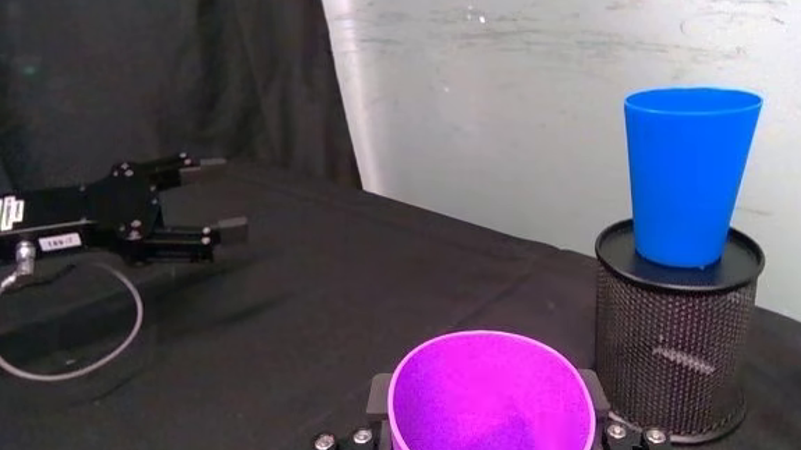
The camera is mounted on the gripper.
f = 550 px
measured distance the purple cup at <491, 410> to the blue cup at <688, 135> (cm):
16
